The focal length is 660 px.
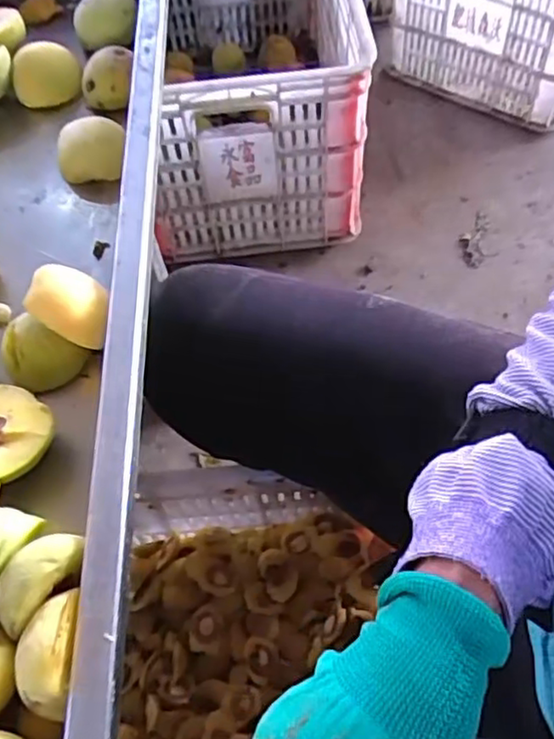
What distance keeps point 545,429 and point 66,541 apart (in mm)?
247

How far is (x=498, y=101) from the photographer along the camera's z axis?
3.609ft

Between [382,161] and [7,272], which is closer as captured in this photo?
[7,272]

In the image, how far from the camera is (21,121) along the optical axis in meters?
0.606

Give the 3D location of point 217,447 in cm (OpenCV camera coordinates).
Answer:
(-4.5, 5.9, 49.7)

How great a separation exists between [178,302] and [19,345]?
4.28 inches

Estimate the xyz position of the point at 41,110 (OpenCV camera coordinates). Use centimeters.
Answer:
(-20.8, -22.7, 59.7)

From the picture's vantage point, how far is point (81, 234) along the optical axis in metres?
0.529

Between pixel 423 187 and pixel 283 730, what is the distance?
37.51 inches

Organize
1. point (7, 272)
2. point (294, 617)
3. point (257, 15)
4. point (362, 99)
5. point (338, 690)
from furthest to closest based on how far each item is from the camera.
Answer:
point (257, 15)
point (362, 99)
point (294, 617)
point (7, 272)
point (338, 690)

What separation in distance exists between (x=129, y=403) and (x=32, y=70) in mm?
373

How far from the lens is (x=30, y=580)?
32.3cm

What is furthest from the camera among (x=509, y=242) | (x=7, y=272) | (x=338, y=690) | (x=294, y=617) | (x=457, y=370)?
(x=509, y=242)

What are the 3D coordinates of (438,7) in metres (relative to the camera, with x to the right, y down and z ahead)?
(0.247, -0.550, 1.029)

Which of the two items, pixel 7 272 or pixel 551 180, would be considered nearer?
pixel 7 272

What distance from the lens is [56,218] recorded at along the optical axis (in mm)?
538

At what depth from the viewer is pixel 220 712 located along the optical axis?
21.46 inches

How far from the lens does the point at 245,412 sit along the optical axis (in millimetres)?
480

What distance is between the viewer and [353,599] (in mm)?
554

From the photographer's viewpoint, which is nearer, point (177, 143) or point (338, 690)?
point (338, 690)

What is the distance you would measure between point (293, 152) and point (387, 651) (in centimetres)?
73.1

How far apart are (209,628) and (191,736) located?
0.088 metres

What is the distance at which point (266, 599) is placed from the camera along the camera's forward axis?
1.882 feet
